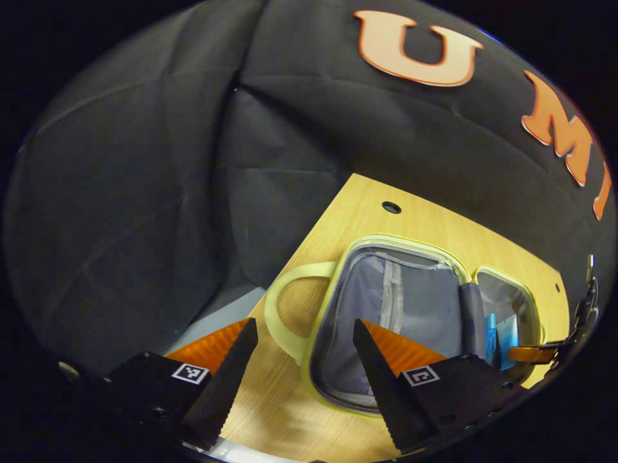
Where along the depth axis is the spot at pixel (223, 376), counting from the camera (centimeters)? 6.5
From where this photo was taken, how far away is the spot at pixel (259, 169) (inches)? 28.2
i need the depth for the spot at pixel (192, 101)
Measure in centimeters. 40.3
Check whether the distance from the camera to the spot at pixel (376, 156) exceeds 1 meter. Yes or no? No.
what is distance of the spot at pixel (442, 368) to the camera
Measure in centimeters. 5.6
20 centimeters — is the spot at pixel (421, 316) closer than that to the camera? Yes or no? No.
